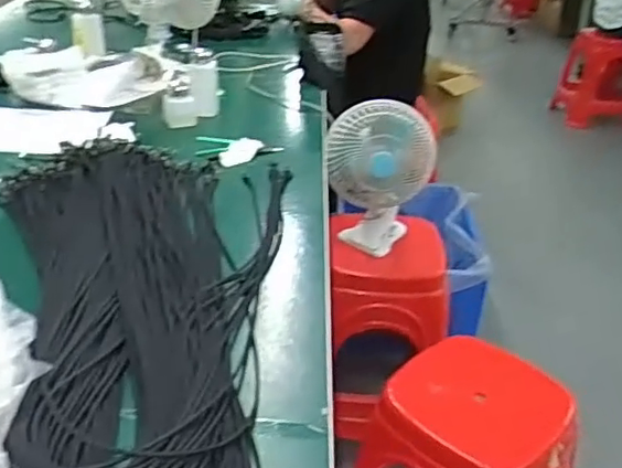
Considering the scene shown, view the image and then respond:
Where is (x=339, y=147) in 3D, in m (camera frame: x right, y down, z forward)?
(0.055, -0.168, 1.296)

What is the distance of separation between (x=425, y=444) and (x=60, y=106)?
0.95 m

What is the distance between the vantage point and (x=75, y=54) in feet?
4.58

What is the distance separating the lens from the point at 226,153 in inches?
44.84

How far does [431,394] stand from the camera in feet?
3.84

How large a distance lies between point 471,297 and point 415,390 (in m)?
0.59

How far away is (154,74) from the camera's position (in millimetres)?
1479

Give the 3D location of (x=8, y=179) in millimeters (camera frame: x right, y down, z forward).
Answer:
(-462, -83, 1016)

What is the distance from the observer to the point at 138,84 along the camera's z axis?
1.45 metres

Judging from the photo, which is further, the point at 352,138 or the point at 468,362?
the point at 352,138

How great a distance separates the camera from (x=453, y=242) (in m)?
1.93

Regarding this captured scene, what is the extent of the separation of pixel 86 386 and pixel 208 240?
31.9 cm

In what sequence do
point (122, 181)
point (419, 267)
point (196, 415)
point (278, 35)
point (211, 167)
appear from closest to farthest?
point (196, 415), point (122, 181), point (211, 167), point (419, 267), point (278, 35)

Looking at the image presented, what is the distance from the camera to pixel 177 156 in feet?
3.65

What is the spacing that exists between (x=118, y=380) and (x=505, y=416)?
697 mm

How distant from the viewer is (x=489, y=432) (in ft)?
3.65

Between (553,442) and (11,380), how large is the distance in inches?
33.08

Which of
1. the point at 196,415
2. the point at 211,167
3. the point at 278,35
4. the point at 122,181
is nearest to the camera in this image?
the point at 196,415

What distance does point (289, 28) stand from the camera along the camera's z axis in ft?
6.60

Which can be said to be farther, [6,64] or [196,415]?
[6,64]

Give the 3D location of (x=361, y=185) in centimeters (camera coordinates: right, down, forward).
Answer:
(9.8, -9.4, 130.1)

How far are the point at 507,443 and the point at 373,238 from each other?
494 millimetres

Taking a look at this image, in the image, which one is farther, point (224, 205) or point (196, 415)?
point (224, 205)
